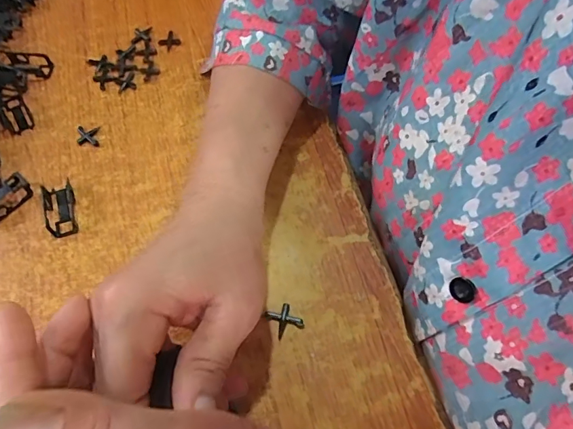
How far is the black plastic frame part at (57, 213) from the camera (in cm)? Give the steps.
Opposite edges: (67, 180), (74, 234)
True size ≈ 3.9 cm
Size in the image = √((74 − 67)² + (234 − 180)²) = 54 px
Focal length ≈ 440 px
Depth = focal length × true size ÷ size in the image = 440 × 3.9 ÷ 54 = 31.8 cm
